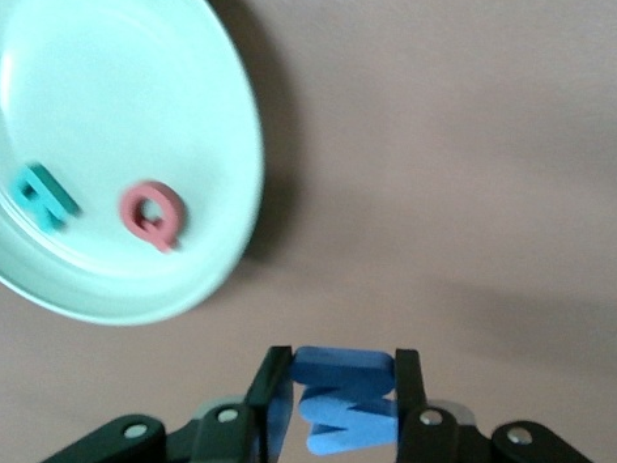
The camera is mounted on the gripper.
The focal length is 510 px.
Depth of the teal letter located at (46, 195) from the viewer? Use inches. 10.5 in.
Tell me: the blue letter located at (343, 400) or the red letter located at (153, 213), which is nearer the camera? The blue letter.
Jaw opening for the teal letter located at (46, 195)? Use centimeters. 3.5 cm.
